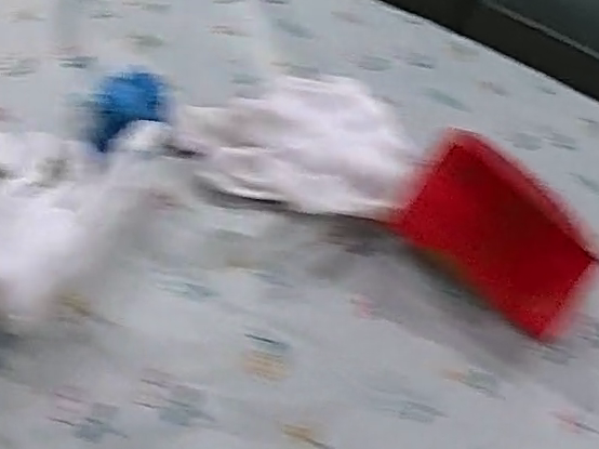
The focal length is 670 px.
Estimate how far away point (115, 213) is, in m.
0.233
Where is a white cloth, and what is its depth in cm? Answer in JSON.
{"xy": [315, 144], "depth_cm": 28.6}
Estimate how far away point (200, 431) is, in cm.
22.4
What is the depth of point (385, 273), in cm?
28.4
